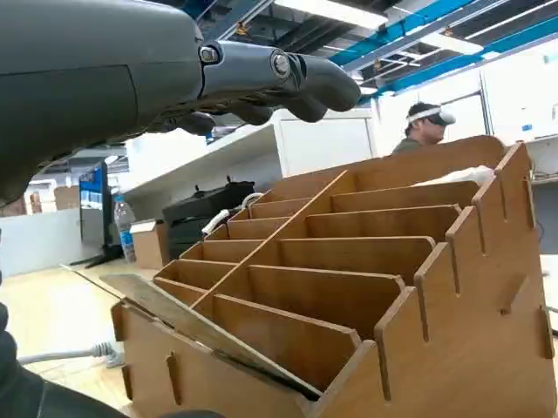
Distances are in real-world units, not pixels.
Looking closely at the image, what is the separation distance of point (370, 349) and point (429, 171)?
137 mm

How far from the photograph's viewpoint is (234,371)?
0.13 metres

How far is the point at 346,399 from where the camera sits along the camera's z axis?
0.10m

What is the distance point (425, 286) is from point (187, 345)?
0.10 metres

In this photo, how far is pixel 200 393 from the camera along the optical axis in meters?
0.15

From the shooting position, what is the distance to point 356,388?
103mm

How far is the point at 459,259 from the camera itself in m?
0.14

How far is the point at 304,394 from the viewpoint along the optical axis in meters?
0.10

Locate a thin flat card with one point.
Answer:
(180,318)

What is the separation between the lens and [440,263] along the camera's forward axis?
0.13 meters

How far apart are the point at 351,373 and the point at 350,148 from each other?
0.52 metres

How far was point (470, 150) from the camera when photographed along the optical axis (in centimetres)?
19.6

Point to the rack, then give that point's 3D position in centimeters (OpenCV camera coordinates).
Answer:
(424, 288), at (4.7, 2.6, 12.4)

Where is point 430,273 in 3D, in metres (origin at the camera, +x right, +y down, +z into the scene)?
(0.050, 0.021, 0.127)

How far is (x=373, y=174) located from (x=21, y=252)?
1528 millimetres

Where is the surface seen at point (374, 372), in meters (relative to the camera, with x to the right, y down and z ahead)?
(0.027, 0.047, 0.107)
